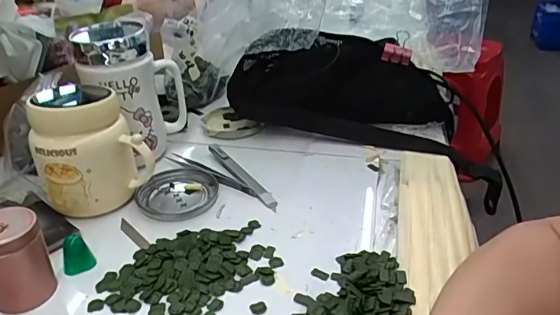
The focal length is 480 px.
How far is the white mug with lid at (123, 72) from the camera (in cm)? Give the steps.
Endpoints: (78, 28), (180, 131)
Actual size ≈ 15.4 cm
Size in pixels = √((180 − 78)² + (131 − 28)²) = 145 px
Distance = focal length × actual size ÷ size in pixels = 480 × 15.4 ÷ 145 = 51.0 cm
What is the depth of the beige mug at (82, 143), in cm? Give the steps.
Endpoints: (90, 85), (90, 217)
Actual size ≈ 12.5 cm
Size in pixels = 217 − 85 = 132 px
Distance = focal length × actual size ÷ size in pixels = 480 × 12.5 ÷ 132 = 45.5 cm
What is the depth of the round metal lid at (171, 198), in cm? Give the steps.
Endpoints: (135, 202), (219, 185)
Actual size ≈ 8.5 cm
Size in pixels = √((219 − 135)² + (202 − 185)²) = 86 px
Distance = focal length × actual size ÷ size in pixels = 480 × 8.5 ÷ 86 = 47.4 cm
